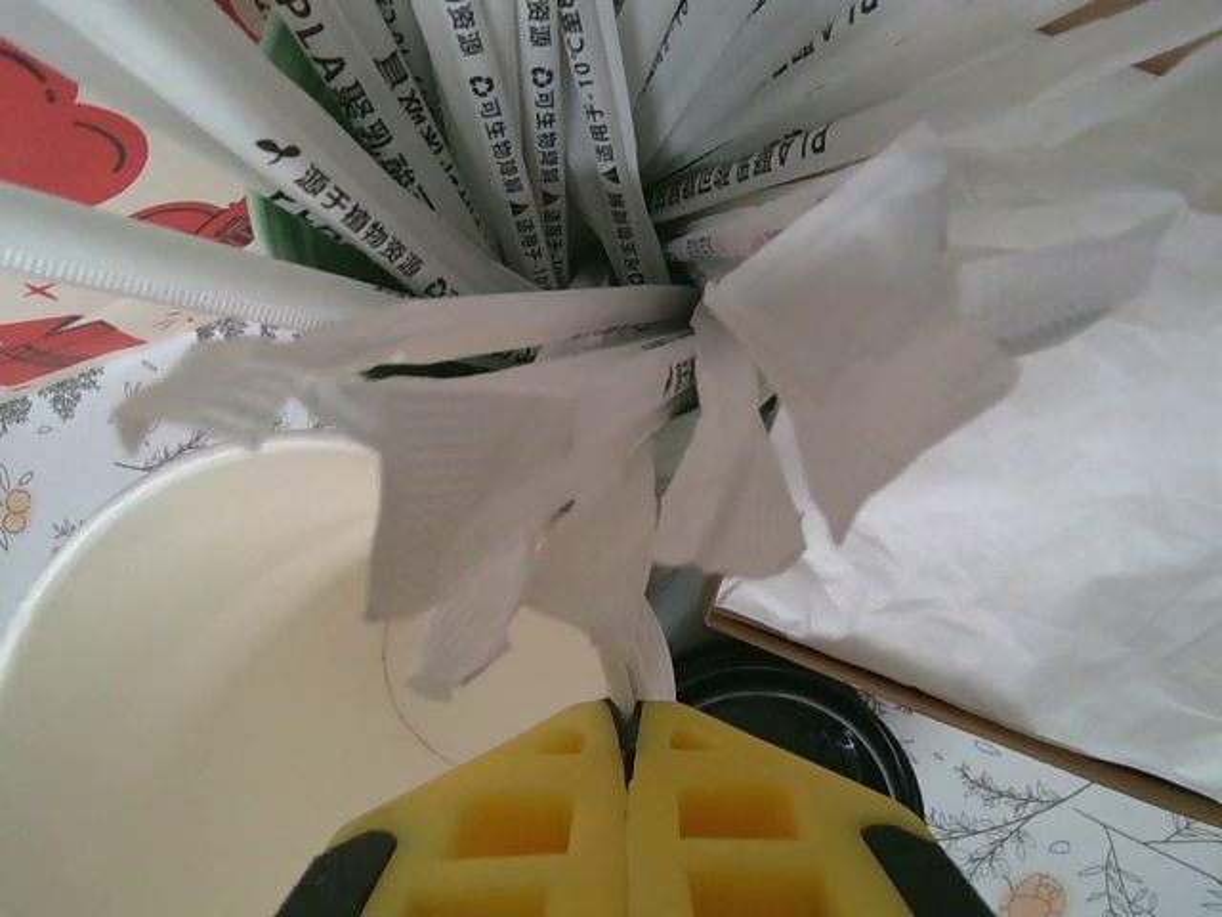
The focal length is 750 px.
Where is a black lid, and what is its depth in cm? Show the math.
Pixel: (757, 692)
Opposite edges: (683, 654), (910, 764)
Size in the image = sqrt((910 - 683)^2 + (764 - 654)^2) = 252 px
Actual size ≈ 7.5 cm
Distance from the camera = focal length * actual size / size in the image = 750 * 7.5 / 252 = 22.3 cm
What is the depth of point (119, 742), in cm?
11.2
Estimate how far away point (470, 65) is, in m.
0.12
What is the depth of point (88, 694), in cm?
10.7
